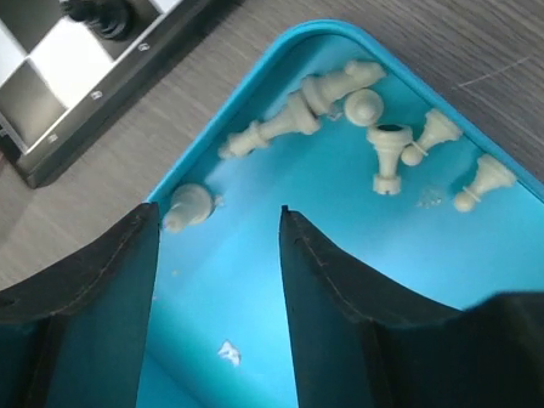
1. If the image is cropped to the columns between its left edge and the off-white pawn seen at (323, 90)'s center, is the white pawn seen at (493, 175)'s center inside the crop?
no
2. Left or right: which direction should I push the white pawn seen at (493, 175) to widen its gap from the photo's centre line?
right
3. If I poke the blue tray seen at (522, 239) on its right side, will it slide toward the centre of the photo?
yes
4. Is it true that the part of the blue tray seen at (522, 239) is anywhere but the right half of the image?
no
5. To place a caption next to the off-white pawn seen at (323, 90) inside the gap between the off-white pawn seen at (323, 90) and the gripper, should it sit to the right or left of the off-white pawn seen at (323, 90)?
left
